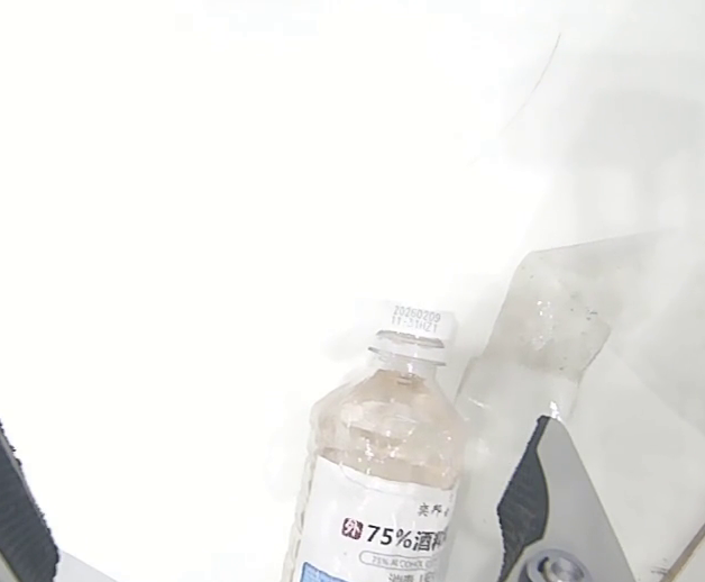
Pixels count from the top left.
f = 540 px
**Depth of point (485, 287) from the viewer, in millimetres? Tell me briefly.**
From the viewpoint of this photo, point (485, 287) is 251 millimetres away.

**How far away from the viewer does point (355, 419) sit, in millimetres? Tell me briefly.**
The camera sees point (355, 419) at a depth of 201 millimetres.

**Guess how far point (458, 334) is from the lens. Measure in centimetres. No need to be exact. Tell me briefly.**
The z-distance from the camera to point (458, 334) is 25 centimetres.

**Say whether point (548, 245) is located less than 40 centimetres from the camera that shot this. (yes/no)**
yes

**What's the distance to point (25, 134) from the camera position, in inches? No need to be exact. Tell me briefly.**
Measured from the camera, point (25, 134) is 11 inches away.

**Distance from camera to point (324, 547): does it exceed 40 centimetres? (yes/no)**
no

